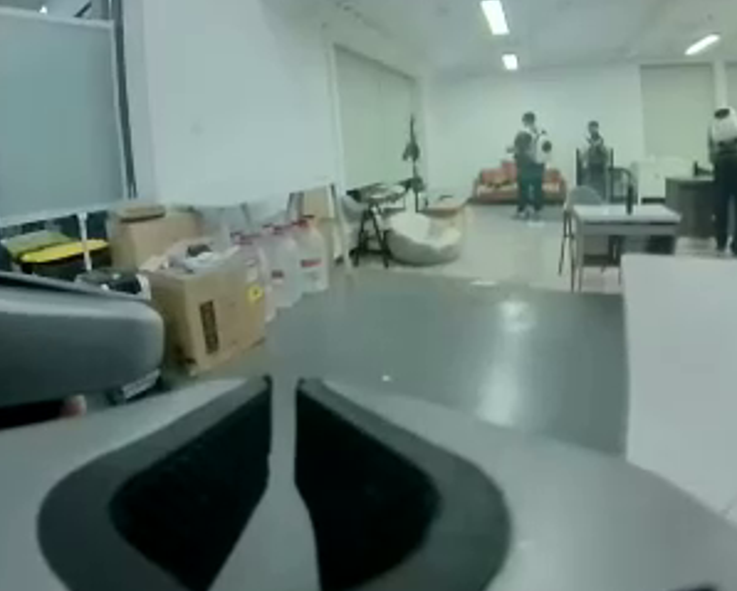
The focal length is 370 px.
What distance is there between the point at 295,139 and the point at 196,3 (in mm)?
1553

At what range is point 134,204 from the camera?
169.3 centimetres

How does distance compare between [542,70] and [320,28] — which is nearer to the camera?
[320,28]

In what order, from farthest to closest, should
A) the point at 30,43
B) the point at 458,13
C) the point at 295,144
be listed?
1. the point at 458,13
2. the point at 295,144
3. the point at 30,43

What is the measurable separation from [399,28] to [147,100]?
398.2 centimetres

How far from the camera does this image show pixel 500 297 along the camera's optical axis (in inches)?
100.08

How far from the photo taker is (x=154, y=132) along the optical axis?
74.21 inches

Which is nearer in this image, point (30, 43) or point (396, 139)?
point (30, 43)

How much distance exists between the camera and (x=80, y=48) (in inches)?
59.19

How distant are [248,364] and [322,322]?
1.946ft

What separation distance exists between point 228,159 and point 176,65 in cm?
81.1

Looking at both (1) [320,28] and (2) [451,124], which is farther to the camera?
(2) [451,124]

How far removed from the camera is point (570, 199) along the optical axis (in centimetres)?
335.7

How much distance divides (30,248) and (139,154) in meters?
0.905

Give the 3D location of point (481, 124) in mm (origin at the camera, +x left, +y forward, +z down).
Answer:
(-2401, 6987, -3322)

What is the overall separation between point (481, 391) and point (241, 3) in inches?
123.03

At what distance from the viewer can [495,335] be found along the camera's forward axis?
2059 millimetres

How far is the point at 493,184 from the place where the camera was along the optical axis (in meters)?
7.399

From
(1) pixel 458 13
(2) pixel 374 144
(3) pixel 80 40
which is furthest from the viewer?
(2) pixel 374 144

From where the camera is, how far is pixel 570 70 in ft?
19.713

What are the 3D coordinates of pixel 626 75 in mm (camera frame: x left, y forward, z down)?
(-5072, 5646, -3698)

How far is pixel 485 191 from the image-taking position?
24.496 ft

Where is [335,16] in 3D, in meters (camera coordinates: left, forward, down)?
(0.272, 3.473, -3.185)
